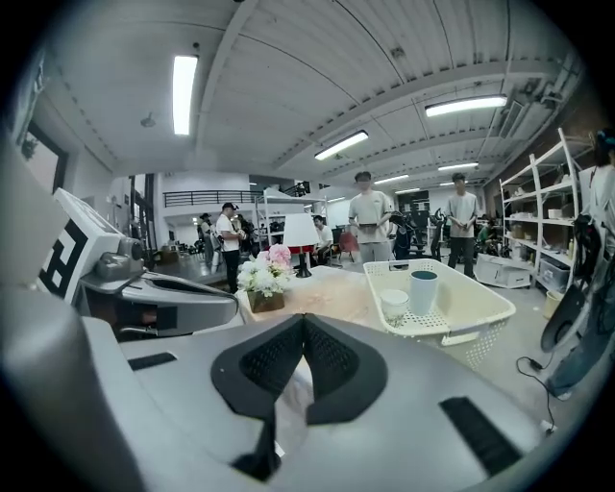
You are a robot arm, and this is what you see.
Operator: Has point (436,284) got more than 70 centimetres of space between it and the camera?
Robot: Nope
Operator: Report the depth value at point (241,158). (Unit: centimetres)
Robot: 305.6 centimetres
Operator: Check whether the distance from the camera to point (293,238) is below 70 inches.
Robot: Yep
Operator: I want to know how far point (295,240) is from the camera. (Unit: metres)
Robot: 0.749 metres
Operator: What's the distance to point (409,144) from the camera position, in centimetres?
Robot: 267.2 centimetres
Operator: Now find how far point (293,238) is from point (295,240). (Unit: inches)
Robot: 0.6 inches
